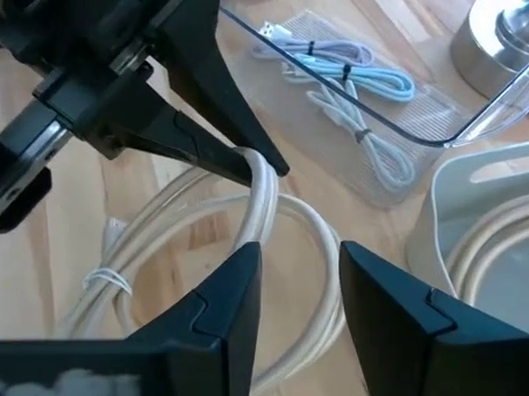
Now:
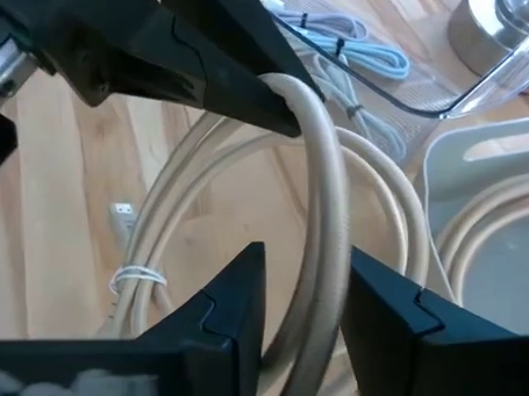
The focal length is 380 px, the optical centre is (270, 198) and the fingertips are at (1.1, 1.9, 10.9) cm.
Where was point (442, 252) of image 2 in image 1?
[452, 272]
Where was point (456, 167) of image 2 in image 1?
[464, 189]
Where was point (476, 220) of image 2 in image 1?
[484, 239]
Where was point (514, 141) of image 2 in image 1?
[519, 161]
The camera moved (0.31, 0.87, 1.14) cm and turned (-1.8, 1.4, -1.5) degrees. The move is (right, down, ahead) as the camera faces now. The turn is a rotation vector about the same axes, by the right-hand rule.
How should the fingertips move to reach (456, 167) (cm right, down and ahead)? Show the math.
Match in image 1: (464, 189)
Lens distortion: small
Without the rotation = (464, 189) rotated by (1.8, -1.4, 1.5) degrees = (453, 182)
Parallax in y = 182 − 167 = 15 px
Pixels from centre = 182 − 198 = -16 px
Depth = (focal length × move down − pixels from centre × move ahead) / parallax = (380 × 0.87 − (-16) × 1.14) / 15 = (330.6 − (-18.24)) / 15 = 348.84 / 15 = 23.3 cm
Right of the camera = (x − centre x) × depth / focal length = (456 − 270) × 23.3 / 380 = 11.4 cm
Down from the camera = (y − centre y) × depth / focal length = (167 − 198) × 23.3 / 380 = -1.9 cm
From the fingertips = (right, down, depth) − fingertips = (11.4, -1.9, 23.3) − (1.1, 1.9, 10.9) = (10.3, -3.8, 12.4) cm
If I closed now, would that point be between the fingertips? no
